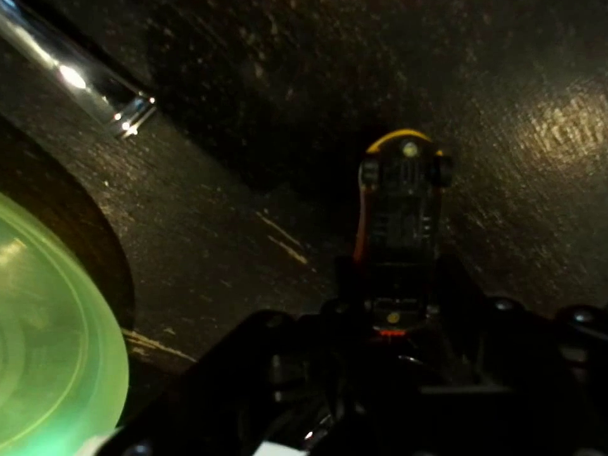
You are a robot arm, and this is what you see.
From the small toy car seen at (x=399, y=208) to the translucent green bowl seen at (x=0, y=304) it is 14.1 cm.
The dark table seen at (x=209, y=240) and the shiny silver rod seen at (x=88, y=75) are 6.8 cm apart.
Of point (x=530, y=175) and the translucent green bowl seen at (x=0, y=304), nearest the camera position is the translucent green bowl seen at (x=0, y=304).
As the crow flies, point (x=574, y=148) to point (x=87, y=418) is 23.3 cm.
